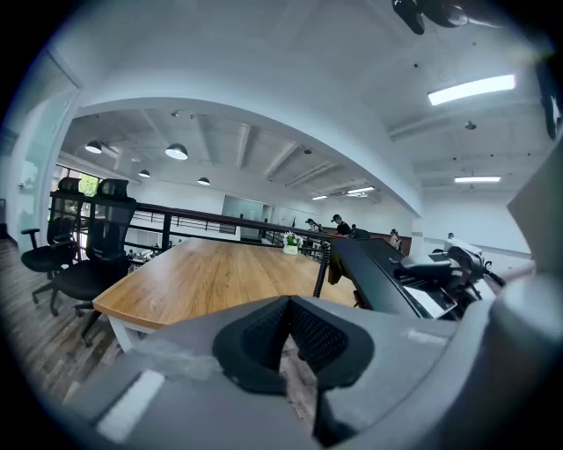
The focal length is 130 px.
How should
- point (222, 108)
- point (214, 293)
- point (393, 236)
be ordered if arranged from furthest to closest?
1. point (393, 236)
2. point (222, 108)
3. point (214, 293)

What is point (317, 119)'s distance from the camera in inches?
65.62

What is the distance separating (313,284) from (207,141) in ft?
18.894

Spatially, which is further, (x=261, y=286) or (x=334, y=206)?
(x=334, y=206)

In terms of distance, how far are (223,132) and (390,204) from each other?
7127 millimetres

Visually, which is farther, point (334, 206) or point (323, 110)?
point (334, 206)

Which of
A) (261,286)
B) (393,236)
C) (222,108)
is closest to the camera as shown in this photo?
(261,286)

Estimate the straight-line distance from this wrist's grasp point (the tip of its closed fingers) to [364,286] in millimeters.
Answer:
117

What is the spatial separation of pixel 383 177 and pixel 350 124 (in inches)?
51.48

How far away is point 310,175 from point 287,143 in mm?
1726

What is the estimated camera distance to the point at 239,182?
613.3 centimetres

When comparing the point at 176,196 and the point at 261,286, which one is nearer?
the point at 261,286

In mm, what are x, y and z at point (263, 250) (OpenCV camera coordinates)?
(-180, 221, 1192)

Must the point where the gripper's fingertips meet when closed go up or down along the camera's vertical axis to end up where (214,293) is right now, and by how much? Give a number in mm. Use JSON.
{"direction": "down", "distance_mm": 171}

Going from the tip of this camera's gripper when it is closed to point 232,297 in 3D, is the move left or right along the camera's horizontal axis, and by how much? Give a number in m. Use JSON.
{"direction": "left", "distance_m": 0.176}

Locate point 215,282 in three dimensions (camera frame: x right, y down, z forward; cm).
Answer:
(-26.4, 21.7, 46.2)

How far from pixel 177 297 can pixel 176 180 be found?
691.6 cm

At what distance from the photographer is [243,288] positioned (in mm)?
473

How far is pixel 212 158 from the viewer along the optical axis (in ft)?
17.320

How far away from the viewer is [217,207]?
5.901 m

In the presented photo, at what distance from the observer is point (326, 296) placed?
50.4 centimetres

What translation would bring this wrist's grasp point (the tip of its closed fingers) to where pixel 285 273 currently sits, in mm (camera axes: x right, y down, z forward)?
(4, 211, 612)

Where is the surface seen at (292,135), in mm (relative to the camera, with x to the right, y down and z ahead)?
(130, -1287, 1660)

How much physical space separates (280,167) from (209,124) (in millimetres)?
3132

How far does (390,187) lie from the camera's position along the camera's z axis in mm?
2457

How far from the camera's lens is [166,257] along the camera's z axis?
1.745 ft

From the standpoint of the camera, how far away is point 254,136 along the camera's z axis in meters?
3.814
